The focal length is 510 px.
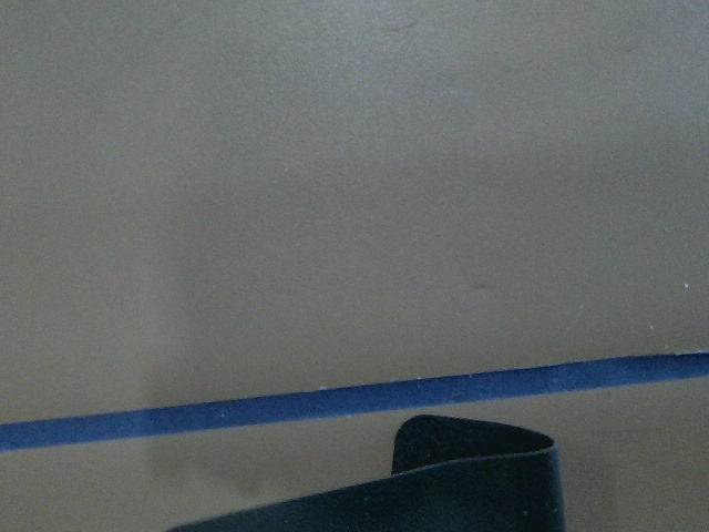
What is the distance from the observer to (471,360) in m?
0.186

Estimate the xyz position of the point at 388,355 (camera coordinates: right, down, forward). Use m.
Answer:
(0.012, 0.033, 0.188)

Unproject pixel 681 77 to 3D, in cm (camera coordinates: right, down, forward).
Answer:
(11.9, -6.8, 18.6)

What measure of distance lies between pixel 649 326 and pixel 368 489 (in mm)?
114

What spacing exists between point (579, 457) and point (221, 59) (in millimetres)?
197

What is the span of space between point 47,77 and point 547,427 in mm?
231

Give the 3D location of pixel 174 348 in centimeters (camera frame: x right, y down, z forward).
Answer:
(-6.8, 3.2, 19.3)

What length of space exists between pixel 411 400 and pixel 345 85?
0.120m

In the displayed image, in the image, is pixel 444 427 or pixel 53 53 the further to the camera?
pixel 53 53

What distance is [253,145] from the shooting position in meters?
0.195

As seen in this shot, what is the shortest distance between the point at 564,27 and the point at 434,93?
0.054 m

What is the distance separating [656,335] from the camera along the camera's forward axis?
18.2 cm

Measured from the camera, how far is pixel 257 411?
18.9 centimetres

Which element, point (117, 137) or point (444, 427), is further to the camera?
point (117, 137)

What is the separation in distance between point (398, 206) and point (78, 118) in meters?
0.129

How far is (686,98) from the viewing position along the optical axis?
0.186 metres

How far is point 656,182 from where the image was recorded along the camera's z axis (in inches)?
7.28

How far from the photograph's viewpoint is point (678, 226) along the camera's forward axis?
0.603 feet

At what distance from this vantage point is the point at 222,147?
196 millimetres

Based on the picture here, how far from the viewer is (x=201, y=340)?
19.2 centimetres
